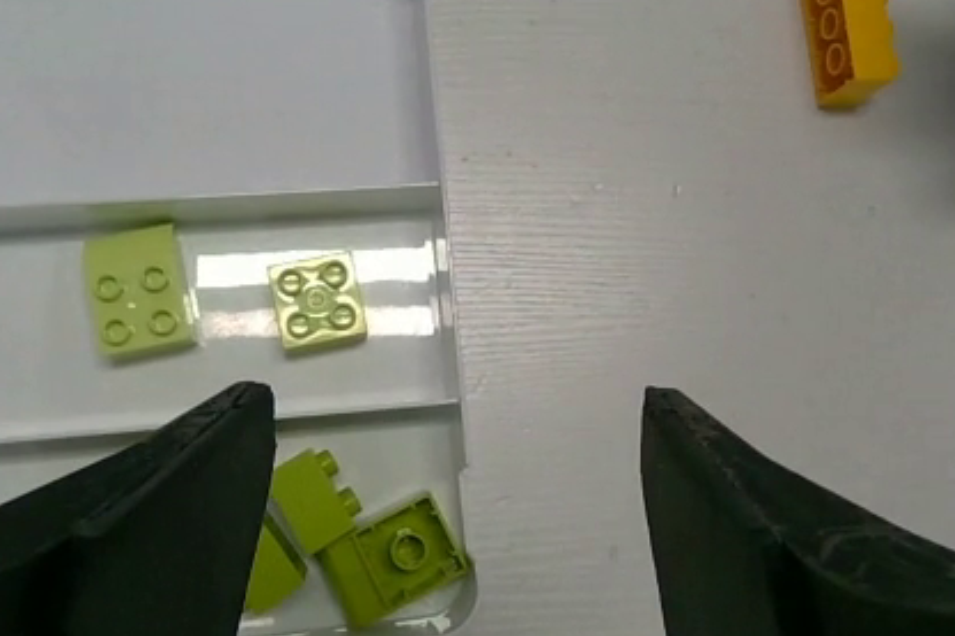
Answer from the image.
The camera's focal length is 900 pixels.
### Is the lime green lego at pixel (132, 267) narrow enough for the fingers, given they open to 65 mm? Return JSON.
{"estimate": true}

### Should the lime green lego at pixel (132, 267) be moved right or left so that it lands in the horizontal middle of the photo? Return JSON.
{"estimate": "right"}

